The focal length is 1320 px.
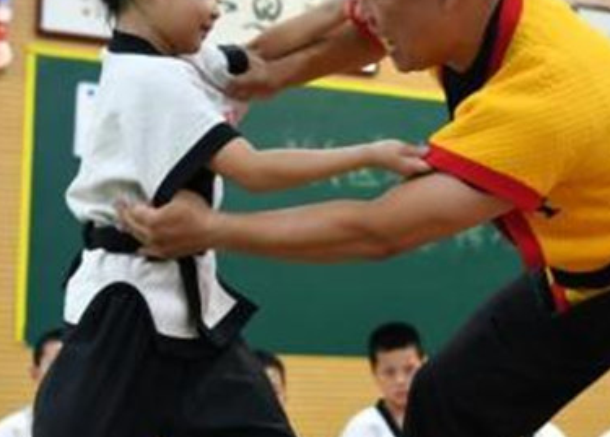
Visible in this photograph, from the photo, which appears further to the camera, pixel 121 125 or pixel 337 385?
pixel 337 385

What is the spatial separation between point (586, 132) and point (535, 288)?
0.44 meters

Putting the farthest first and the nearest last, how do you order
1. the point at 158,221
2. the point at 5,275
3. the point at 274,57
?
the point at 5,275
the point at 274,57
the point at 158,221

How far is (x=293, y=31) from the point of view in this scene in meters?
2.52

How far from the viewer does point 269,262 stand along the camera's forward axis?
6.00 meters

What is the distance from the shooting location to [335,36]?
250 centimetres

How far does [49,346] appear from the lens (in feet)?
15.2

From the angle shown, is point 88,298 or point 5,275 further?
point 5,275

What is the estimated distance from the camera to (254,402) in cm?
230

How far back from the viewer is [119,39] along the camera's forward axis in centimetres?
235

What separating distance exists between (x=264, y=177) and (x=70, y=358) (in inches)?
17.4

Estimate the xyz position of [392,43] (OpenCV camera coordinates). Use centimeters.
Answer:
(14, -29, 216)

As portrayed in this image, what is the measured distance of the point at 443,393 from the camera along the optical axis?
7.80ft

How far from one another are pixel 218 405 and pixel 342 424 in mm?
4005

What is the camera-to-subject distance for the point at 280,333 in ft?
20.0

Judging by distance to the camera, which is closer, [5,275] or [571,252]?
[571,252]

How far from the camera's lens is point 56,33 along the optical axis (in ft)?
19.5

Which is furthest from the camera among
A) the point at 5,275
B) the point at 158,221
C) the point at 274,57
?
the point at 5,275

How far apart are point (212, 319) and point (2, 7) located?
3874mm

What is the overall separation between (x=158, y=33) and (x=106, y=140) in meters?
0.23

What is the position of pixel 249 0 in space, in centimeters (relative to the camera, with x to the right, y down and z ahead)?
(-26, -102, 628)

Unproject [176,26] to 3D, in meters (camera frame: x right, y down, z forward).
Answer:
(-0.22, -0.33, 2.33)

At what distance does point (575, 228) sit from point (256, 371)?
617 millimetres
